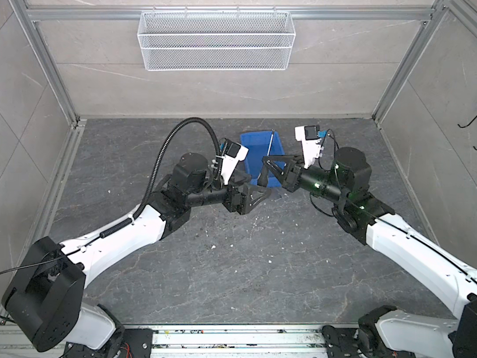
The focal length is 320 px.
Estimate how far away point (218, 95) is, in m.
1.191
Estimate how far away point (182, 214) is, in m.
0.620
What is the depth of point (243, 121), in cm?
122.5
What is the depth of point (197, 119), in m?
0.611
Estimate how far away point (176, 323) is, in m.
0.785
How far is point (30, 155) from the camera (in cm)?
98.4
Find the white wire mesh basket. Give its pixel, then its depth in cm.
(263, 43), 90.5 cm
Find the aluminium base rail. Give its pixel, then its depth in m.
(155, 356), 0.738 m
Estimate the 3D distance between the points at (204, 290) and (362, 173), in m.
0.508
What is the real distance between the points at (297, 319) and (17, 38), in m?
1.073
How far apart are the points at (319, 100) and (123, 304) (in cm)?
94.3
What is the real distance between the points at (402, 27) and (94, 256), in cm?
106.4
